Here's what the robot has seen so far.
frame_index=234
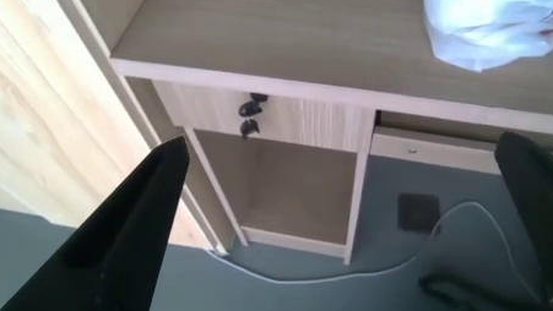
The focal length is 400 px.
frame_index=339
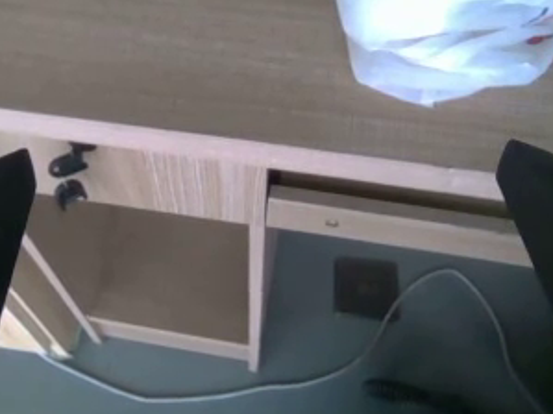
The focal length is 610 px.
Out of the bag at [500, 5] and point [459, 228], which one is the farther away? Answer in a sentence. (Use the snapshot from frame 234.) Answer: It's point [459, 228].
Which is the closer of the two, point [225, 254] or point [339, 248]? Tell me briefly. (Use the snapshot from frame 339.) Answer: point [225, 254]
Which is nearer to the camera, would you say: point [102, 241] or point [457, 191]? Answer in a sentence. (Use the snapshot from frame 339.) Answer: It looks like point [457, 191] is nearer.
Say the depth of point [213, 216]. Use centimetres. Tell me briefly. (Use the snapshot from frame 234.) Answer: Roughly 84.6 centimeters.
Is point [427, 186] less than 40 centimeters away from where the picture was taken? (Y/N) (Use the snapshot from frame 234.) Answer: N
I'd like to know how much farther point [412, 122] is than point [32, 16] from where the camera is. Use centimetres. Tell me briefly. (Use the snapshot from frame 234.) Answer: Approximately 6.2 centimeters.
